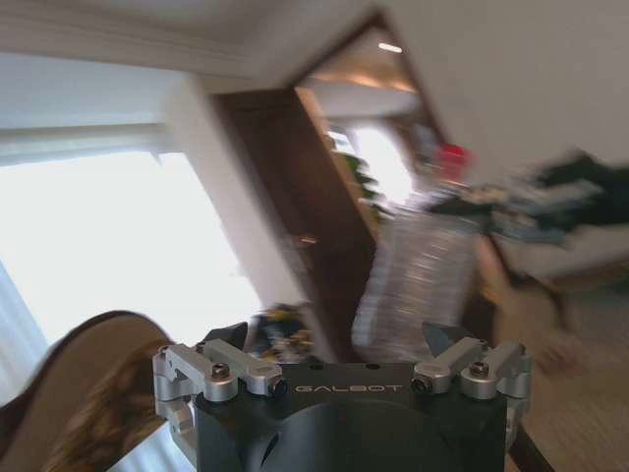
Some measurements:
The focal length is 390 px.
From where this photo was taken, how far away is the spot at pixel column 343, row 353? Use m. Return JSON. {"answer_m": 2.508}
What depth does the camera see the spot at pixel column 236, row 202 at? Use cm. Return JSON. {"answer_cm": 259.4}
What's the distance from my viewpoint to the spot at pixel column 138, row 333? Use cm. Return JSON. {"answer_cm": 184.0}
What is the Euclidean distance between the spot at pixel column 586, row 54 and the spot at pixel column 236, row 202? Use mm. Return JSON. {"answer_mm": 2138}
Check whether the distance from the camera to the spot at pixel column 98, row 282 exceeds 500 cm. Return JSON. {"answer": false}
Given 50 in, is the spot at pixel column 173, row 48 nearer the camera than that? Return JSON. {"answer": false}
